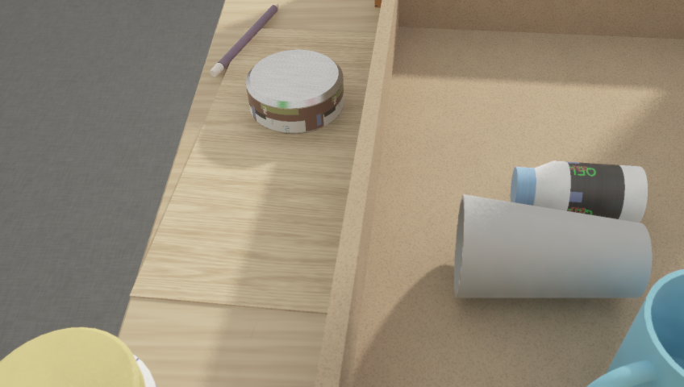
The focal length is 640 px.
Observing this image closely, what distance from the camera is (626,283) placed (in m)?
0.379

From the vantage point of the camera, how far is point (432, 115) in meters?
0.558

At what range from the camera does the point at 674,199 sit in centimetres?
48.0

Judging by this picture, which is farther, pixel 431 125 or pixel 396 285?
pixel 431 125

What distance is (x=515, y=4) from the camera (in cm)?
62.8

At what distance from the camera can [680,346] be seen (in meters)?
0.375

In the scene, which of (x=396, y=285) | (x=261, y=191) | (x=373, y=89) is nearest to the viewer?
(x=396, y=285)

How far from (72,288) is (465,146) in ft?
3.698

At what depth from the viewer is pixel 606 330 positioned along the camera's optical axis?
40.3 cm

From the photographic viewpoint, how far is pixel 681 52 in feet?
2.017

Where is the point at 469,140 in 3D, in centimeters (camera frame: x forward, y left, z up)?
(53.4, -10.7, 4.4)

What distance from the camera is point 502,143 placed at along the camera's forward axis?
53.0 centimetres

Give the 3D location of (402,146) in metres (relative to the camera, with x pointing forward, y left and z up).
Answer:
(0.531, -0.050, 0.039)

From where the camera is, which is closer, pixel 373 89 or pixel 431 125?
pixel 373 89

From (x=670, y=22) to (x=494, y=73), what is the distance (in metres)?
0.187

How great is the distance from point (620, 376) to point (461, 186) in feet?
0.720

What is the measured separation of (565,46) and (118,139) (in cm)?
138.2

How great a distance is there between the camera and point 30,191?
160.1 cm

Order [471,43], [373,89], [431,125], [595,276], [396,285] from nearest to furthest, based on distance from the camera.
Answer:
[595,276] < [396,285] < [373,89] < [431,125] < [471,43]

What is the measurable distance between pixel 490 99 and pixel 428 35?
0.117 meters

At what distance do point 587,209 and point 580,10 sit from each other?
0.271 meters

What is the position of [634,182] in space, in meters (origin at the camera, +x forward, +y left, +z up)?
(0.436, -0.201, 0.007)

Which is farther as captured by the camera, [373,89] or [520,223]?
[373,89]
